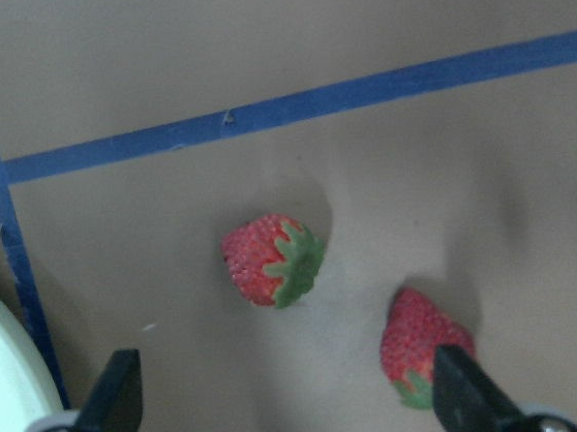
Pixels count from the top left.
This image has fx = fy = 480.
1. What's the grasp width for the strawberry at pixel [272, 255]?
3.2 cm
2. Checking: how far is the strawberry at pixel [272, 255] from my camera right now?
16.1 cm
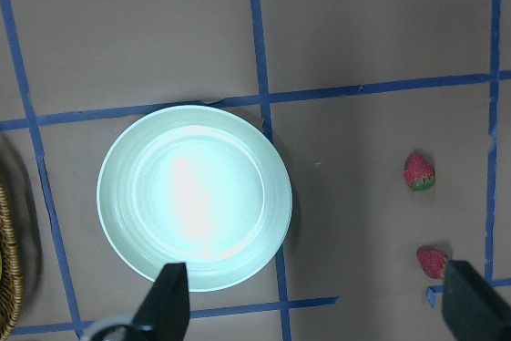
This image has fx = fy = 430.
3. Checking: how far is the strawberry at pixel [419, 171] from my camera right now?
44.0 cm
